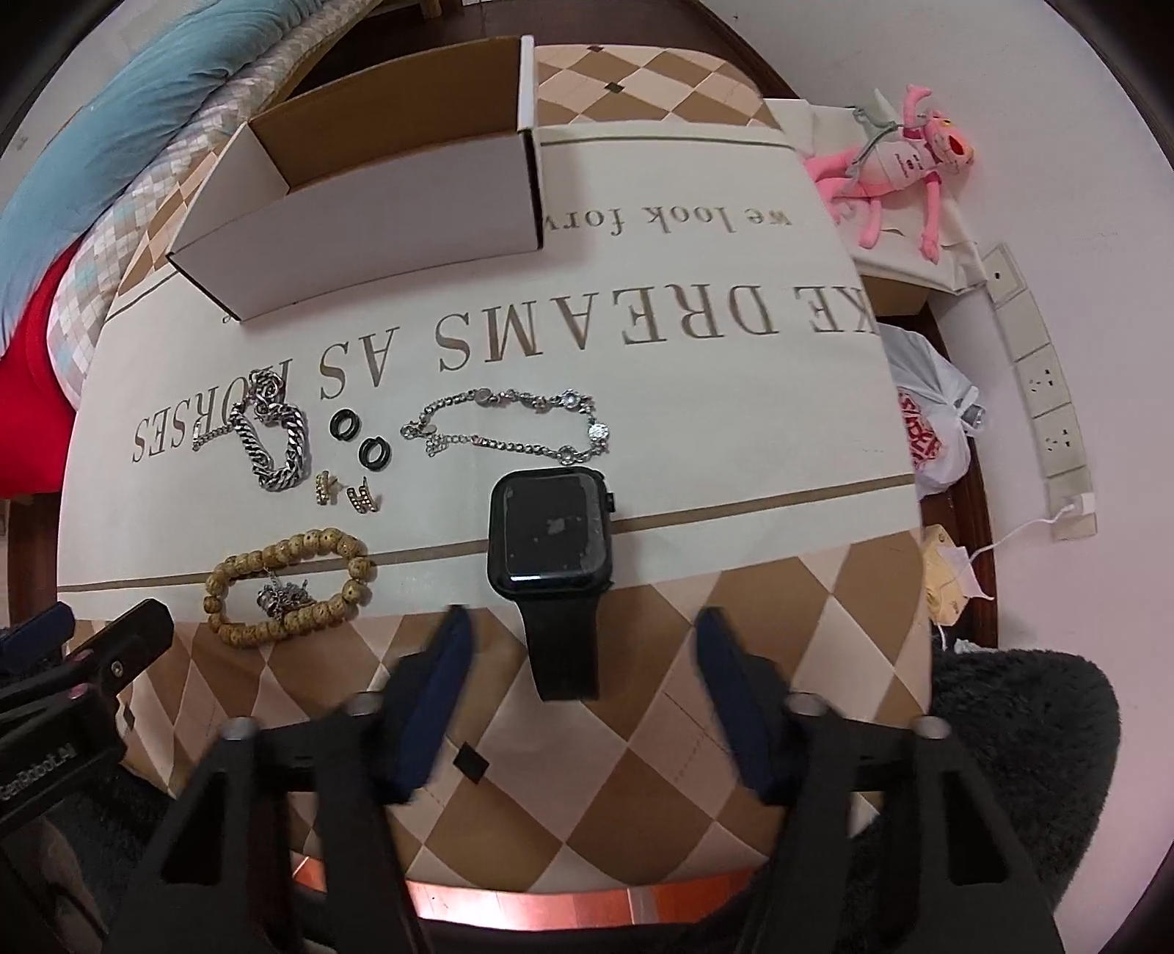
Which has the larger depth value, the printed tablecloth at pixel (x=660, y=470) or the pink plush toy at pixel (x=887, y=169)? The pink plush toy
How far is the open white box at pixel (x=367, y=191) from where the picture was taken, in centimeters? Roughly 13.2 cm
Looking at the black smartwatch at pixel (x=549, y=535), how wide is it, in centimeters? Roughly 3.2 cm
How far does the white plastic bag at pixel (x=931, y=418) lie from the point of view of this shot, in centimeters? Roughly 44.1 cm
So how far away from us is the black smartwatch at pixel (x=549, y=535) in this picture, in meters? Roughly 0.120 m
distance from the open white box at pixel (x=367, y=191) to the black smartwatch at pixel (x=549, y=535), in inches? Roughly 5.9 in
